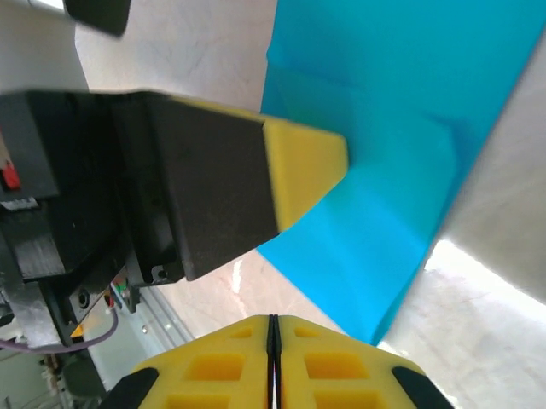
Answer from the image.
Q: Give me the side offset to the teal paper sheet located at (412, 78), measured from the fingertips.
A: It's 4.3 centimetres right.
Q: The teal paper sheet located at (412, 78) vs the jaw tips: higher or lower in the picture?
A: In the picture, the teal paper sheet located at (412, 78) appears higher than the jaw tips.
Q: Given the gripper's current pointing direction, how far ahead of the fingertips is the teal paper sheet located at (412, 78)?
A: The teal paper sheet located at (412, 78): 4.3 centimetres.
